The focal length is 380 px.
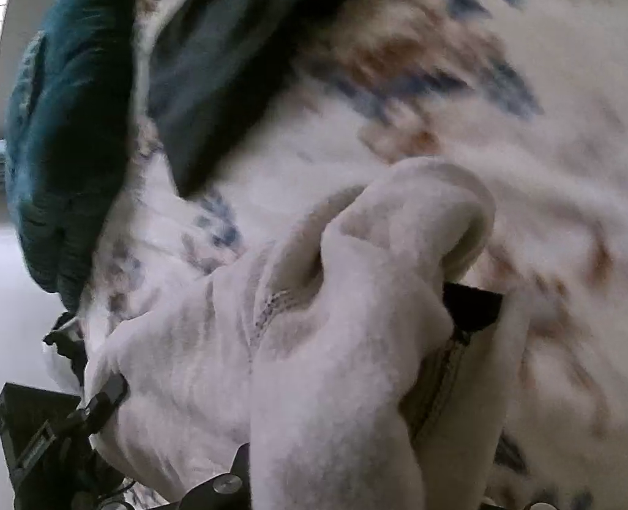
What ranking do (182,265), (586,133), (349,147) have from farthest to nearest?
(182,265)
(349,147)
(586,133)

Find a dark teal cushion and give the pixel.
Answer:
(67, 126)

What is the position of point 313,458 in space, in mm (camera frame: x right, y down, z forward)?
(0, 32, 53)

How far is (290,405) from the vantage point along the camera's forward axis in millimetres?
63

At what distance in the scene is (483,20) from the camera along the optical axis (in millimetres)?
200

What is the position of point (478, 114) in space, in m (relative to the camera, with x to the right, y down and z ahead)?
(0.101, -0.092, 0.209)

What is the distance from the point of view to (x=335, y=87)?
0.295 meters

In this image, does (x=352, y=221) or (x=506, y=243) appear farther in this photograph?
(x=506, y=243)

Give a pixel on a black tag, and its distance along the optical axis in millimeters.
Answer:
(474, 306), 83 millimeters

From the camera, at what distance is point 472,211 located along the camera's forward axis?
8.4cm

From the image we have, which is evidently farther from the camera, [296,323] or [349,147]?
[349,147]

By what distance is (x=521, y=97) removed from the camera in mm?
188

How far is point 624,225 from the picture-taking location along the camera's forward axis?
144mm

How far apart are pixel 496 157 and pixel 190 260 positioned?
37.3cm

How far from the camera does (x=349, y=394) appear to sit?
0.057m

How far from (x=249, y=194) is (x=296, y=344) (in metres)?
0.315

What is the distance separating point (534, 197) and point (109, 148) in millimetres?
732

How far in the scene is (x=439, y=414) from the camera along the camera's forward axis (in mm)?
72

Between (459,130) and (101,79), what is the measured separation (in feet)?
2.358
